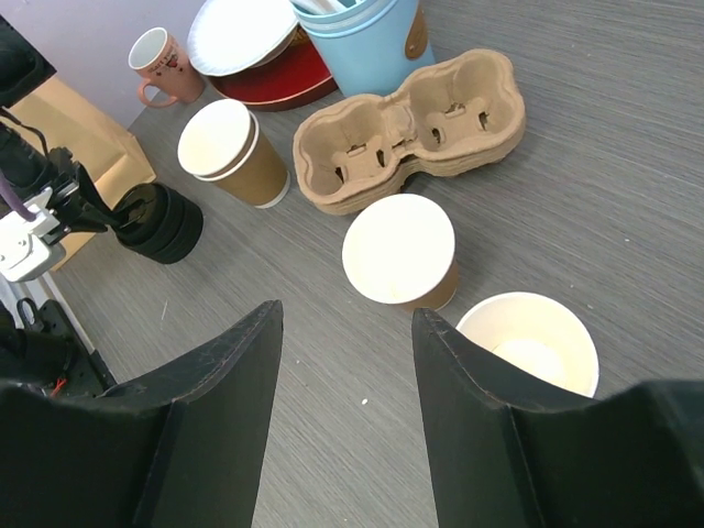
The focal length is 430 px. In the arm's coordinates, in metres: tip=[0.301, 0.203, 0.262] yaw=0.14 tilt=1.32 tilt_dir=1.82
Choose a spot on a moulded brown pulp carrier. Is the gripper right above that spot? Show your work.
Moulded brown pulp carrier: at (453, 120)
Where the gripper would land: (458, 398)
Error right in the image ≈ 0.026 m
Error up in the image ≈ 0.254 m
Image right, in the arm's axes = (cos(yaw), sin(yaw)) = (cos(0.14), sin(0.14)) = (0.990, 0.140)
Image up, in the arm's axes = (-sin(yaw), cos(yaw)) = (-0.140, 0.990)
Move = error right * image right + error up * image up = 0.026 * (0.990, 0.140) + 0.254 * (-0.140, 0.990) = (-0.010, 0.255) m
Target = tip + move = (0.301, 0.203) + (-0.010, 0.255) = (0.291, 0.458) m
Distance to move = sqrt((-0.010)^2 + 0.255^2) = 0.255 m
Lined up (within 0.02 m)? 0.255 >= 0.02, so no
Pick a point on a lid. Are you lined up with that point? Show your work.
Lid: at (213, 136)
Where the gripper would land: (458, 398)
Error right in the image ≈ -0.204 m
Error up in the image ≈ 0.249 m
Image right, in the arm's axes = (cos(yaw), sin(yaw)) = (cos(0.14), sin(0.14)) = (0.990, 0.140)
Image up, in the arm's axes = (-sin(yaw), cos(yaw)) = (-0.140, 0.990)
Move = error right * image right + error up * image up = -0.204 * (0.990, 0.140) + 0.249 * (-0.140, 0.990) = (-0.237, 0.218) m
Target = tip + move = (0.301, 0.203) + (-0.237, 0.218) = (0.064, 0.421) m
Distance to move = sqrt((-0.237)^2 + 0.218^2) = 0.322 m
Lined up (within 0.02 m)? 0.322 >= 0.02, so no
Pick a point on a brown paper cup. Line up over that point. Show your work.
Brown paper cup: at (399, 263)
Where the gripper would land: (458, 398)
Error right in the image ≈ -0.021 m
Error up in the image ≈ 0.088 m
Image right, in the arm's axes = (cos(yaw), sin(yaw)) = (cos(0.14), sin(0.14)) = (0.990, 0.140)
Image up, in the arm's axes = (-sin(yaw), cos(yaw)) = (-0.140, 0.990)
Move = error right * image right + error up * image up = -0.021 * (0.990, 0.140) + 0.088 * (-0.140, 0.990) = (-0.033, 0.084) m
Target = tip + move = (0.301, 0.203) + (-0.033, 0.084) = (0.268, 0.287) m
Distance to move = sqrt((-0.033)^2 + 0.084^2) = 0.090 m
Already lined up (within 0.02 m)? 0.090 >= 0.02, so no
